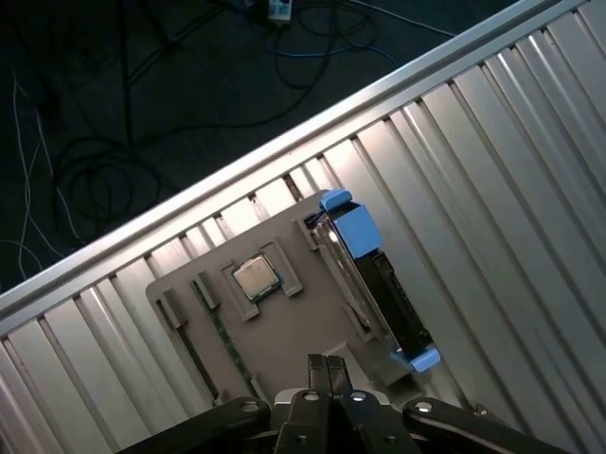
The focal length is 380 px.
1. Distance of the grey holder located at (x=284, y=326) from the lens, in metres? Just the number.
0.363
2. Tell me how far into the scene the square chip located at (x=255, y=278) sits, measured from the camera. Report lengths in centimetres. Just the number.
35.3
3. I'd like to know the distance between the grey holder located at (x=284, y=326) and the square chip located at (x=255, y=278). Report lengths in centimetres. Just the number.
5.6
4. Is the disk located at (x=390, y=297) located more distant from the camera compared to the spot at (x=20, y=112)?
no
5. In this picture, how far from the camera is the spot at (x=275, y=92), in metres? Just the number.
1.247
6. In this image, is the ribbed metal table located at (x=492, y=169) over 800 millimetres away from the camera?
no
